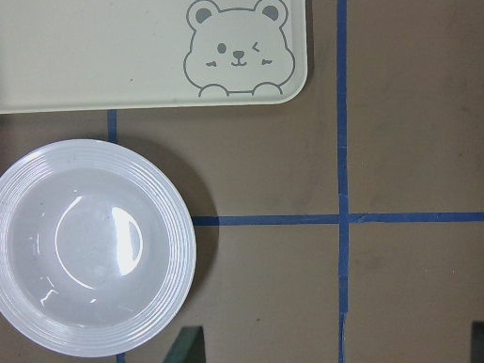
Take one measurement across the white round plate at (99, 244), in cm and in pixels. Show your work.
Actual span ≈ 22.4 cm
Edge pixels: (98, 141), (98, 355)
Apparent span = 355 - 141 = 214 px
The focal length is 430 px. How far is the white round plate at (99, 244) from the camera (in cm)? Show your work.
Depth = focal length × actual span / apparent span = 430 × 22.4 / 214 = 45.0 cm
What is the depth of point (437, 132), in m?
0.462
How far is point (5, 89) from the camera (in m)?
0.458
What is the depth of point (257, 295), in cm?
47.5
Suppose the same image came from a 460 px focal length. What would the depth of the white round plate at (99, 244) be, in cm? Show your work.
Depth = focal length × actual span / apparent span = 460 × 22.4 / 214 = 48.1 cm
